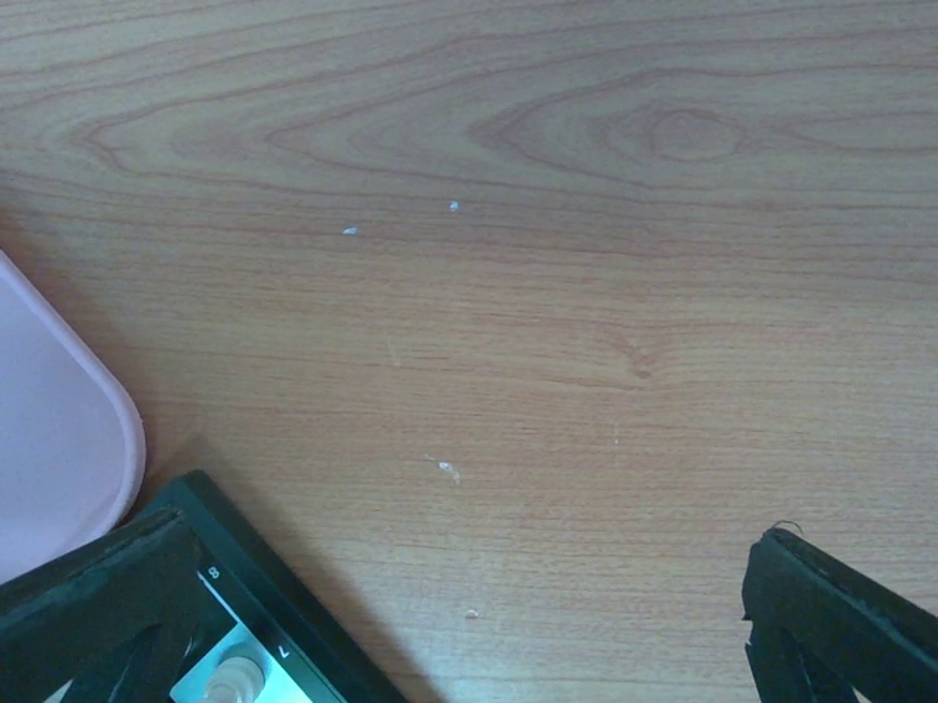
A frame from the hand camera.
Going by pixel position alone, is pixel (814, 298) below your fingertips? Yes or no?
No.
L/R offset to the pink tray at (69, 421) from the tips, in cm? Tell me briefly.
14.1 cm to the left, more or less.
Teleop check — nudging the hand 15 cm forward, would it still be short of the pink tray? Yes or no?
No
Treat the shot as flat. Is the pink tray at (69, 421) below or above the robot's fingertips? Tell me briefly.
The pink tray at (69, 421) appears above the robot's fingertips in the shot.
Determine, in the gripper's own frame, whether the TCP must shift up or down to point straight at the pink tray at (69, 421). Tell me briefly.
You'd move down.
